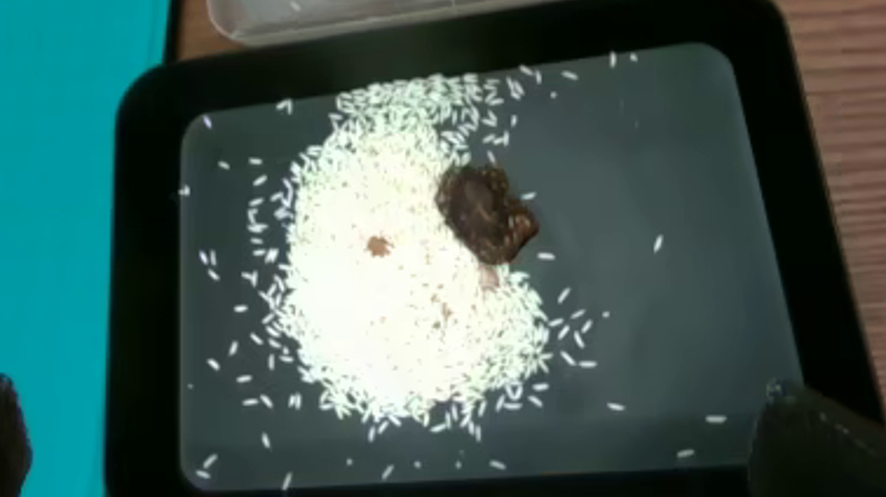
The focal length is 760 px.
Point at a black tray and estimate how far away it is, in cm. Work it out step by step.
Pixel: (664, 153)
Edge pixels: (111, 339), (834, 228)
Span in the image = sqrt((834 - 111)^2 + (339 - 228)^2) = 731 px
Physical span: about 27.2 cm
Distance from the camera = focal length * physical span / span in the image = 760 * 27.2 / 731 = 28.3 cm
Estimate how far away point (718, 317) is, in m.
0.290
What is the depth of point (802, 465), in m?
0.084
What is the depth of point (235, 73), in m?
0.334
